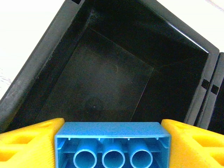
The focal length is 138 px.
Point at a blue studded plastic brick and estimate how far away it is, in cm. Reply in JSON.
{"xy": [112, 130], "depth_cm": 7.7}
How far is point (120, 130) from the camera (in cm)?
7.7
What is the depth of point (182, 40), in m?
0.11
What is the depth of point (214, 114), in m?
0.20
